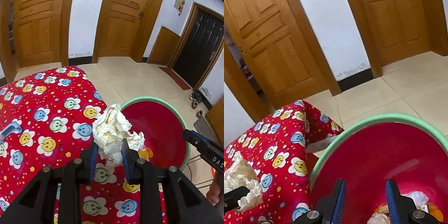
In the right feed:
Is the white paper ball at 378,223 or is the spot at 241,60 the farther one from the camera?
The spot at 241,60
Report the point-to-point distance between the white paper ball at 378,223 and the spot at 381,4. Report lengths in cm.
Approx. 178 cm
The spot at 374,68 is how far from the camera in cm?
Approx. 152 cm
Which is closer to the camera if you compare the spot at 294,70 and the spot at 333,60?
The spot at 333,60
what depth is the spot at 381,4 at
Report lengths in cm.
Approx. 137 cm
From the camera, how far is the spot at 349,113 in cm?
Approx. 128 cm
Give me the direct distance from the spot at 294,70 to the spot at 374,68. Report lengths in cm.
Approx. 82 cm
Say the depth of the spot at 371,29. Report lengths in cm.
Approx. 148 cm
